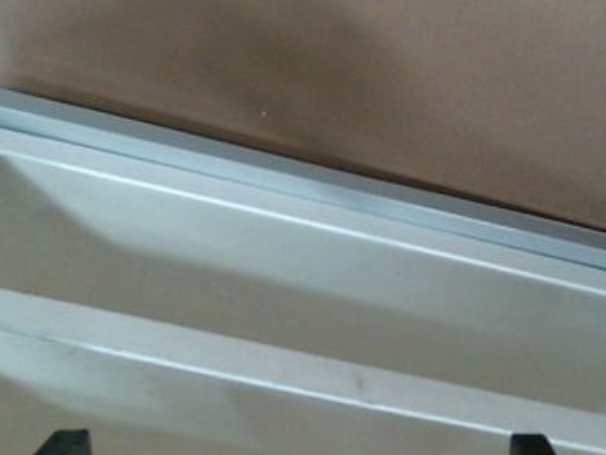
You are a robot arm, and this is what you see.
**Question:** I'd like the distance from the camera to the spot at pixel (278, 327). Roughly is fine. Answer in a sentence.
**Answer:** The estimated depth of the spot at pixel (278, 327) from the camera is 0.26 meters.

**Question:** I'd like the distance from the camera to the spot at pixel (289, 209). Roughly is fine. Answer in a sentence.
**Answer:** The estimated depth of the spot at pixel (289, 209) from the camera is 0.23 meters.

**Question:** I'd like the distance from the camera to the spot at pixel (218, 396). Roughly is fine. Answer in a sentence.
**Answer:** The estimated depth of the spot at pixel (218, 396) from the camera is 0.18 meters.

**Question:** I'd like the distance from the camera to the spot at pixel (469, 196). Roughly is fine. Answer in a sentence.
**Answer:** The estimated depth of the spot at pixel (469, 196) from the camera is 0.25 meters.

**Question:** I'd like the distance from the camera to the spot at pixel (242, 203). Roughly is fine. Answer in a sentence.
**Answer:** The estimated depth of the spot at pixel (242, 203) from the camera is 0.23 meters.

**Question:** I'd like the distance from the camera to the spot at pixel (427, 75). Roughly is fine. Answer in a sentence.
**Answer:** The estimated depth of the spot at pixel (427, 75) from the camera is 0.22 meters.

